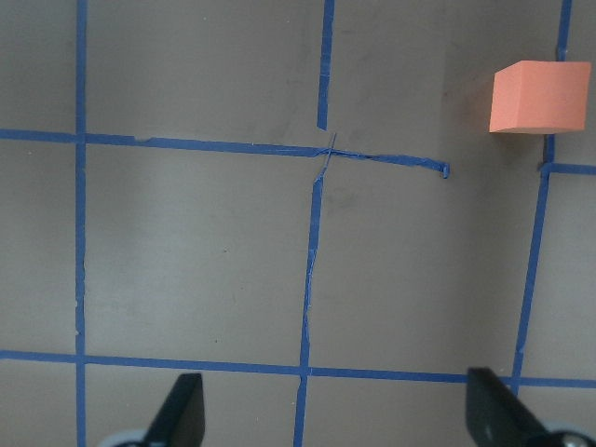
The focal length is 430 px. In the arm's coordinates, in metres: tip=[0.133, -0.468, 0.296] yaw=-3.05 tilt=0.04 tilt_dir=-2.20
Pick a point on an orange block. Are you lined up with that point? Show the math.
Orange block: pixel (538, 97)
Spot straight below the gripper: (306, 259)
Offset right in the picture ≈ 0.206 m
Offset up in the picture ≈ 0.149 m
Picture right, in the arm's axes = (cos(yaw), sin(yaw)) = (cos(-3.05), sin(-3.05)) = (-0.996, -0.091)
Picture up, in the arm's axes = (-sin(yaw), cos(yaw)) = (0.091, -0.996)
Move = offset right * picture right + offset up * picture up = 0.206 * (-0.996, -0.091) + 0.149 * (0.091, -0.996) = (-0.192, -0.167) m
New position = tip + move = (0.133, -0.468) + (-0.192, -0.167) = (-0.059, -0.635) m
Distance to move = sqrt((-0.192)^2 + (-0.167)^2) = 0.254 m
Lined up (within 0.02 m)? 0.254 >= 0.02, so no
